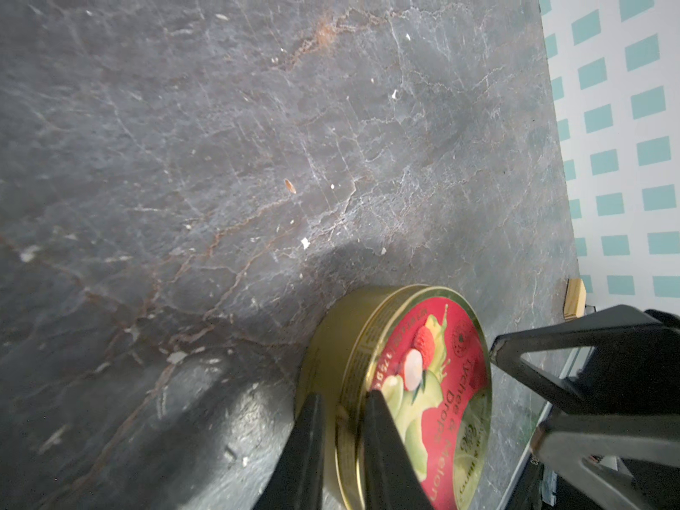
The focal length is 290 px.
### Checking: how far is point (404, 290) from my camera right now (mm)? Say it as you would aloud.
one hundred twenty-four millimetres

### Does point (607, 312) lie farther from the camera than point (21, 371)? Reply YES or NO.
YES

### Taking 100 millimetres as the threshold, is point (454, 127) beyond it from the camera? Reply YES or NO.
YES

### Work out how far point (422, 293) is from the camera's viewpoint. Answer in mm. Say it as you would aloud.
one hundred nineteen millimetres

### Point (666, 270) or point (631, 441): which one is farther away from the camera?
point (666, 270)

